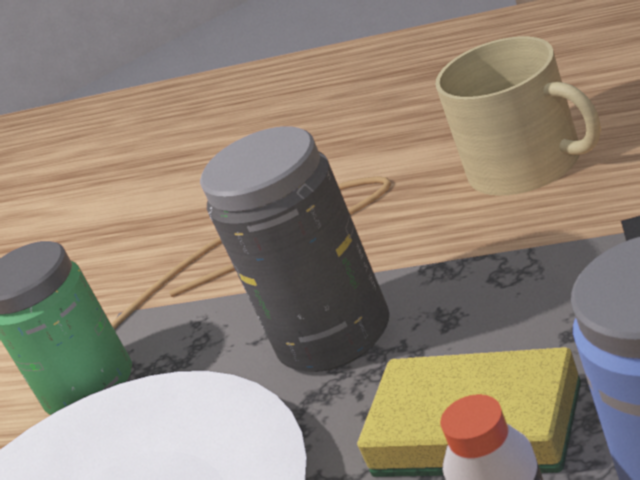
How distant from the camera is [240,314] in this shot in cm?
90.3

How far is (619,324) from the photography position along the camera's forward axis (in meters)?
0.527

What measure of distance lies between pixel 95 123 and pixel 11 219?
0.174 meters

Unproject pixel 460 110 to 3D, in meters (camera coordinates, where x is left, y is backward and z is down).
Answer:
(-0.101, -0.882, -0.093)

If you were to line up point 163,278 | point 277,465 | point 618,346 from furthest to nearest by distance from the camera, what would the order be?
point 163,278 > point 277,465 > point 618,346

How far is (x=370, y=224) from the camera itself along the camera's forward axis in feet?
3.096

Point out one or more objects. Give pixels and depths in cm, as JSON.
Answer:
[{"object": "jar", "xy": [295, 248], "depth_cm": 75.3}]

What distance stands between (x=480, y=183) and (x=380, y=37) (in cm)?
35.8

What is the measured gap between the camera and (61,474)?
0.807 meters

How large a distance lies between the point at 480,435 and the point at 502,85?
0.441m

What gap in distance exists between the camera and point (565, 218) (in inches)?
33.79

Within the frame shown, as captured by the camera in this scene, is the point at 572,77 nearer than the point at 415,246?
No

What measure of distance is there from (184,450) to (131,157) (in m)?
0.482

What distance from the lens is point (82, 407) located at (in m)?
0.837

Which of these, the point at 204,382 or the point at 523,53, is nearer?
the point at 204,382

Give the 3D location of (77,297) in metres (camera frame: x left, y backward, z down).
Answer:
(0.164, -0.833, 0.039)

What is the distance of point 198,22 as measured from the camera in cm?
403.9

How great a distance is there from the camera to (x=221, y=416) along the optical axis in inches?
30.98
